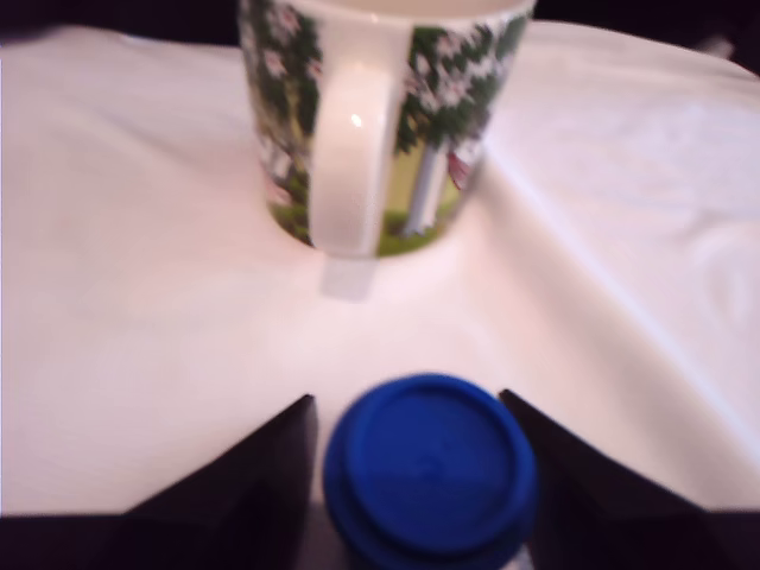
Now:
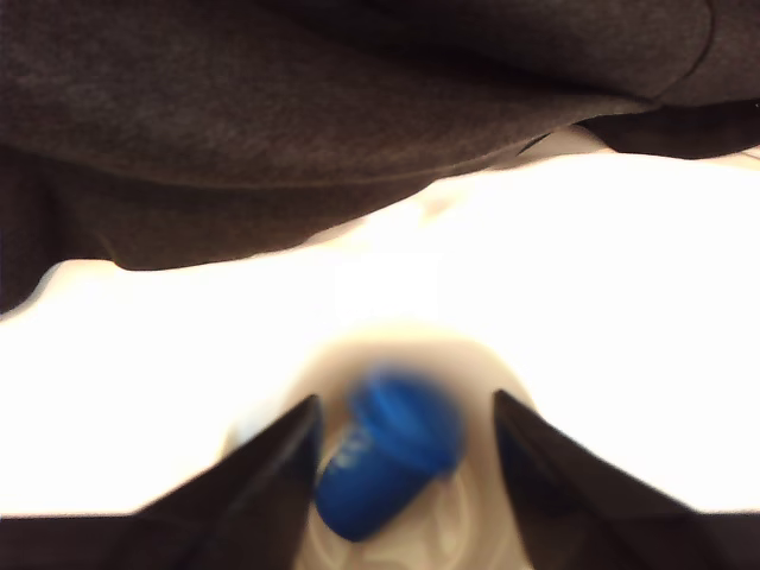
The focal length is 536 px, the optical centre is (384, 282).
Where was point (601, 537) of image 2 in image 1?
on the gripper
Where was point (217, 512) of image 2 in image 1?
on the gripper
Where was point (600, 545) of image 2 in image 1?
on the gripper
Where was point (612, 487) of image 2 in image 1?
on the gripper
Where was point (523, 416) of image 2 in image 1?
on the gripper
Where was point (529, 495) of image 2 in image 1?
on the gripper
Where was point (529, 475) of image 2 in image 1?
on the gripper
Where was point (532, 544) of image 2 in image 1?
on the gripper
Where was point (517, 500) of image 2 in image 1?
on the gripper
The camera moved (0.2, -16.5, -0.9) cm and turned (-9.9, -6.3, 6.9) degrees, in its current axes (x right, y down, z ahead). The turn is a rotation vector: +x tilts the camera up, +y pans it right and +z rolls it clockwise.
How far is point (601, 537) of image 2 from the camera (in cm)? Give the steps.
Same point in image 1: it moves with the camera, so can't triangulate
Depth by eye ~ 7.6 cm
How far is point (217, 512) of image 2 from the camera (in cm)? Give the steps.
Same point in image 1: it moves with the camera, so can't triangulate
Depth by eye ~ 8.1 cm
